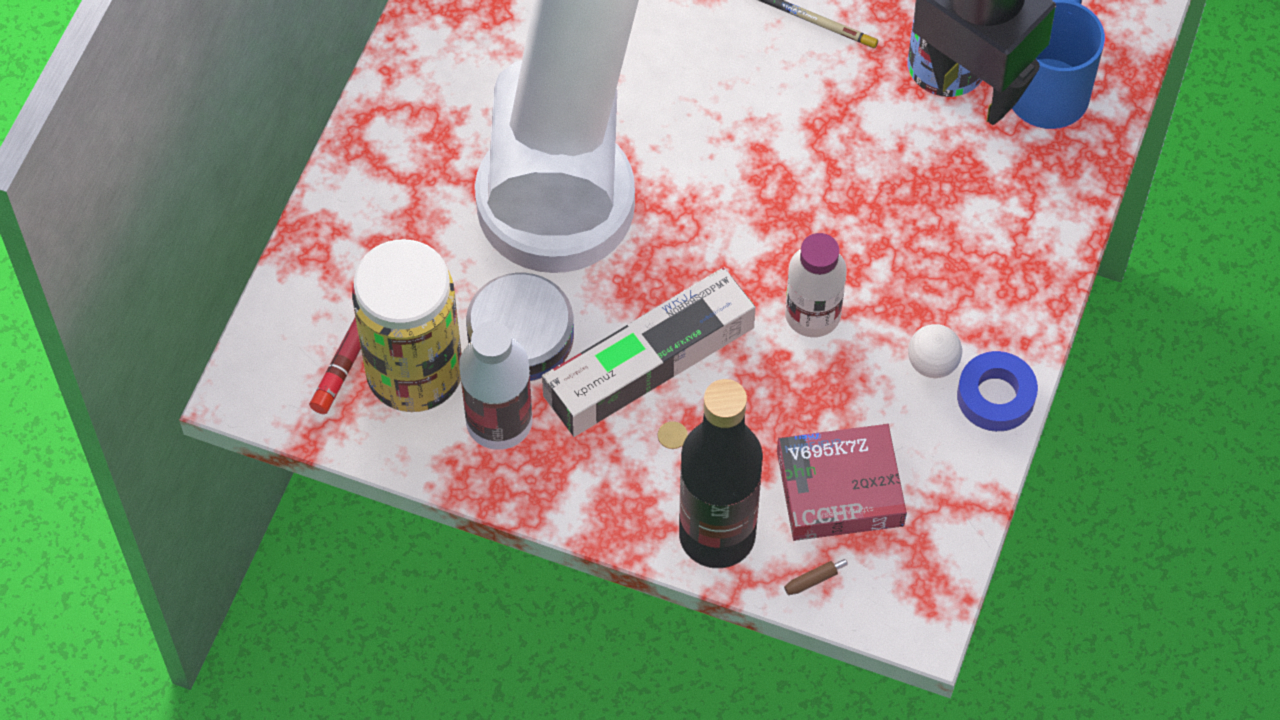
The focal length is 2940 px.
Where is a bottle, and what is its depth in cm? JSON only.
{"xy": [720, 481], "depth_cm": 212.9}
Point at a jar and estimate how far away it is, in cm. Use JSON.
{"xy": [407, 325], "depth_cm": 219.4}
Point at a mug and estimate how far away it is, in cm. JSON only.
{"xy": [1064, 69], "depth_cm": 236.6}
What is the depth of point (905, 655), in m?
2.225
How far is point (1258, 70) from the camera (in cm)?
322.5
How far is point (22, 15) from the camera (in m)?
3.258
